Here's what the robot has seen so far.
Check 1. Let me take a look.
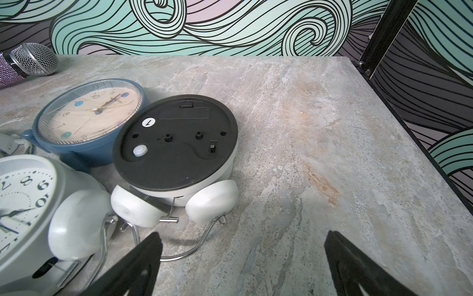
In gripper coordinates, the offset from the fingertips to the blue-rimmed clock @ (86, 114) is 20.6 cm to the left, 2.4 cm up and 14.9 cm forward.
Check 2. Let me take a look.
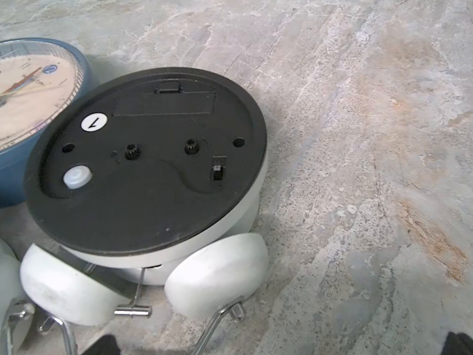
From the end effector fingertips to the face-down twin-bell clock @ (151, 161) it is 11.0 cm.
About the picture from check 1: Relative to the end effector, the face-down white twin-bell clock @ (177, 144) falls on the left.
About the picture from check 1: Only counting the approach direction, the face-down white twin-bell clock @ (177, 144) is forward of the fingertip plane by 8.5 cm.
